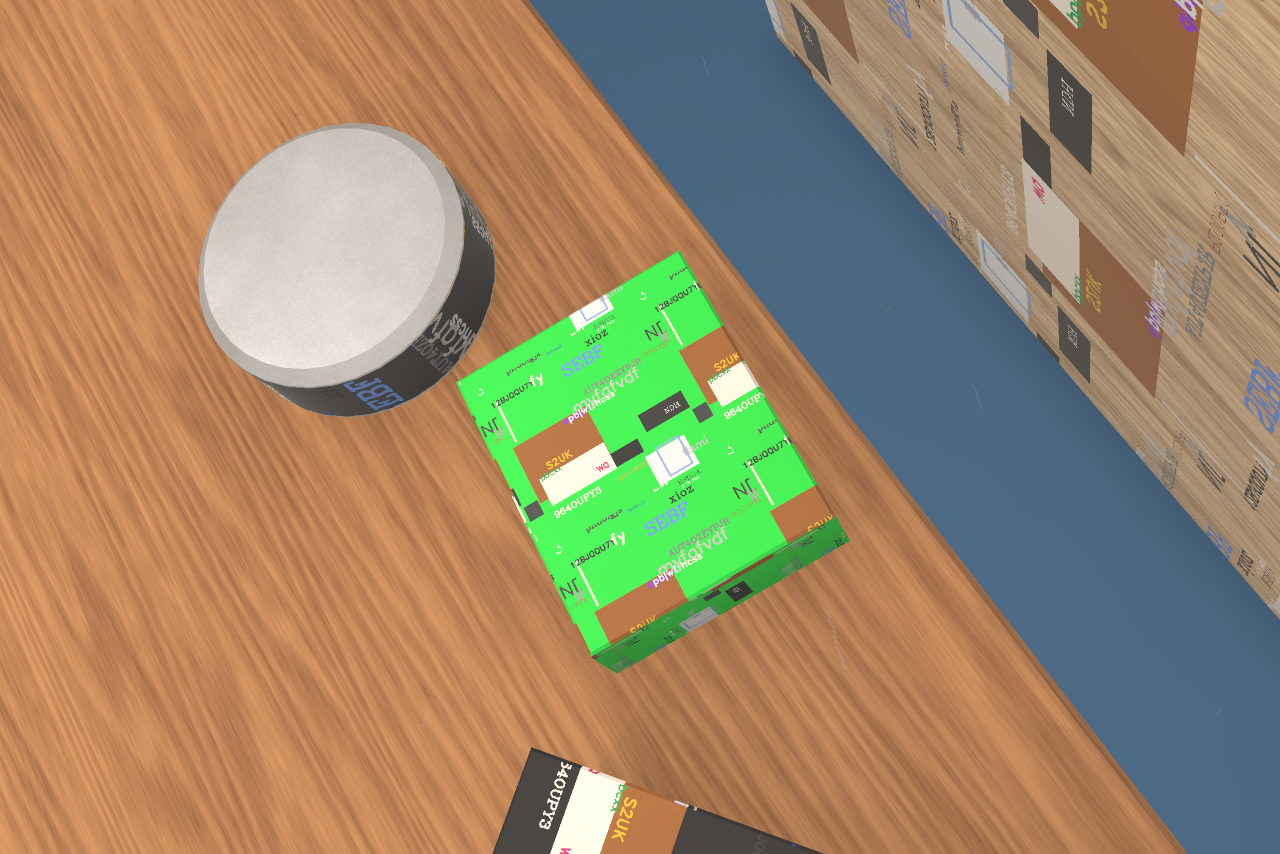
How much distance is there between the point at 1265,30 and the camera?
542 millimetres

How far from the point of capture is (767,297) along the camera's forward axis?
3.996 ft

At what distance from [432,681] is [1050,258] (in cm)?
64.9

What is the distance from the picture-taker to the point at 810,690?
1.350 ft

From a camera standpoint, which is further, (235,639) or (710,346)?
(235,639)

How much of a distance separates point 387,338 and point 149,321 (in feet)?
0.364

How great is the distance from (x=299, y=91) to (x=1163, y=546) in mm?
760

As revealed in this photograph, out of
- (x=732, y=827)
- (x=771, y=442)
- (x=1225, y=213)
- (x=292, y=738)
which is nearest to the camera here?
(x=732, y=827)

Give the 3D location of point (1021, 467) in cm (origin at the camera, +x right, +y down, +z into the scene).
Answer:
(27.5, 2.9, 112.3)

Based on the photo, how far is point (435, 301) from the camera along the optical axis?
0.442 meters

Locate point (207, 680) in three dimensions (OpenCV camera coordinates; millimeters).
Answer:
(-128, 75, 459)

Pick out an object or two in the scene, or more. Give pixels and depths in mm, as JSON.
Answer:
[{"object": "box", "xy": [648, 465], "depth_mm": 415}]

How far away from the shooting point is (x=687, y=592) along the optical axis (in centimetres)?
40.1

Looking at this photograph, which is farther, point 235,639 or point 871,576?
point 235,639

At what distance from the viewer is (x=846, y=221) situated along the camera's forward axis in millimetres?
1221

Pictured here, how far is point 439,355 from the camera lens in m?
0.456

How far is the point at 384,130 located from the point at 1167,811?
78.1 centimetres

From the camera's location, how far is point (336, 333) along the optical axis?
44.4 cm
